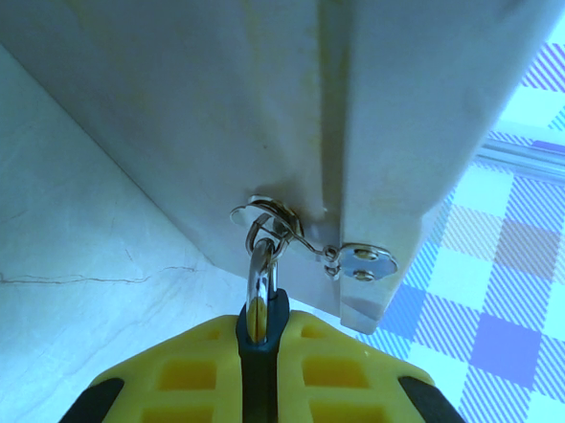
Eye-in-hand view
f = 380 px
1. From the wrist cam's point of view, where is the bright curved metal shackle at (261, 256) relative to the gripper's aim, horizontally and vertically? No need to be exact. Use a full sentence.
In the plane at right angles to the fingers, the tool must move to align with the bright curved metal shackle at (261, 256) by 0 cm to the right and 2 cm up.
